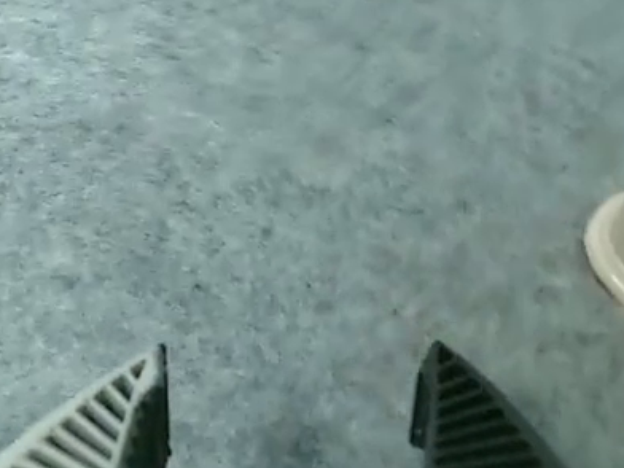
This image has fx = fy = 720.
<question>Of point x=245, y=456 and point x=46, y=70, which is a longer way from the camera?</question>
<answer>Point x=46, y=70.</answer>
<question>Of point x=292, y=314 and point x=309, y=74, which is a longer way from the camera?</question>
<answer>Point x=309, y=74.</answer>
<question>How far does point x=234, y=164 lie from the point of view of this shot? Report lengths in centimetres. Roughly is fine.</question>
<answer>~18 cm.</answer>
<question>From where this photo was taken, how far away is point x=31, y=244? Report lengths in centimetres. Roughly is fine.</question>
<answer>~16 cm.</answer>
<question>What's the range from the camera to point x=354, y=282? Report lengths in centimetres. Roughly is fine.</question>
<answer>~17 cm.</answer>
